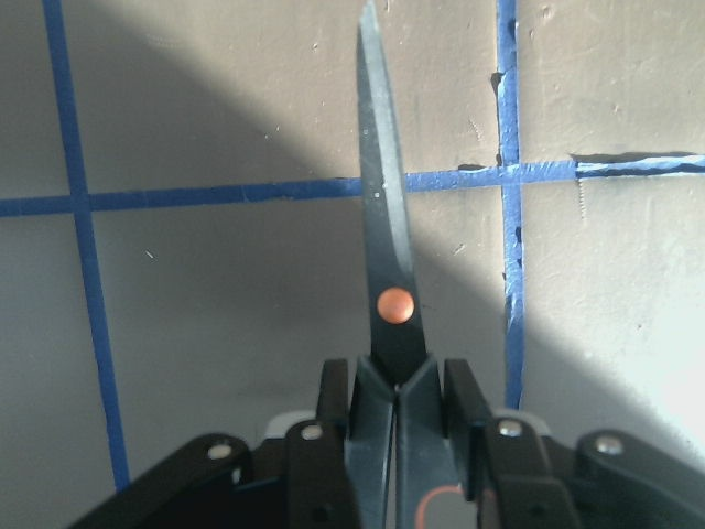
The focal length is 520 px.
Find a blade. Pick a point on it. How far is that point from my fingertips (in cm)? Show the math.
Where the fingertips would meet: at (398, 388), depth: about 15.9 cm
Blade: at (398, 342), depth: about 14.1 cm
Forward = object depth - fingertip depth = 14.1 - 15.9 = -1.8 cm
Right of the fingertips: about -0.1 cm
Down from the fingertips: about -1.7 cm
Straight-line distance = sqrt(forward^2 + right^2 + down^2) = sqrt((-1.8)^2 + (-0.1)^2 + (-1.7)^2) = 2.5 cm
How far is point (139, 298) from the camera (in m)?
0.29
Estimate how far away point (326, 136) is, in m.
0.28
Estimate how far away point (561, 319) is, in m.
0.29
